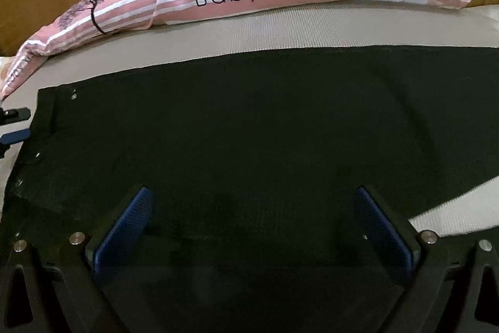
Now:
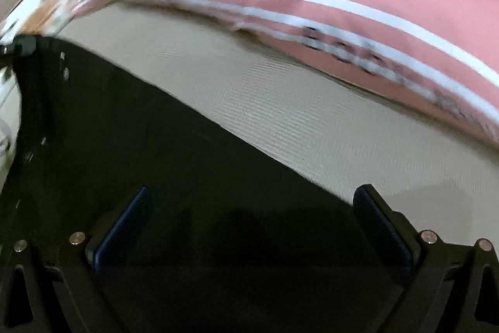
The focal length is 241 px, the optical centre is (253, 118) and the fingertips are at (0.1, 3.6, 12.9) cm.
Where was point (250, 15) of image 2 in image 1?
[160, 4]
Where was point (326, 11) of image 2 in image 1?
out of view
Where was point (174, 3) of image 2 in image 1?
[102, 27]
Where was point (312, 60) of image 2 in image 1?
[206, 13]
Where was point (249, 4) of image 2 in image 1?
out of view
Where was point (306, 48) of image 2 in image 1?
[199, 7]
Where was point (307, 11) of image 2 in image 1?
out of view
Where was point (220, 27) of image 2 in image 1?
[136, 32]
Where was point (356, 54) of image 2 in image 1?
out of view
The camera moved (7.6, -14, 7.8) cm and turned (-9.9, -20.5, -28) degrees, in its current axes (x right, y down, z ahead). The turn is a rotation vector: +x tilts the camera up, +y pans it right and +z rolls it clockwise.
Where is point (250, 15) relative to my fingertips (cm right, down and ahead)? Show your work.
Same point in image 1: (160, 4)
Lens distortion: too large to triangulate
Depth by eye ≈ 20.0 cm
Right of the camera ≈ -0.2 cm
Down from the camera ≈ -9.1 cm
Offset = (right, down, depth) - fingertips = (-0.2, -9.1, 20.0) - (0.1, 3.6, 12.9) = (-0.3, -12.7, 7.1) cm
Is that point where the fingertips would close? no
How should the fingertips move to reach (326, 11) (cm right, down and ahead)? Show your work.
Same point in image 1: out of view, so can't triangulate
Depth by eye ≈ 16.0 cm
Right of the camera ≈ 5.4 cm
Down from the camera ≈ -7.9 cm
Offset = (right, down, depth) - fingertips = (5.4, -7.9, 16.0) - (0.1, 3.6, 12.9) = (5.3, -11.5, 3.1) cm
Is that point where the fingertips would close? no
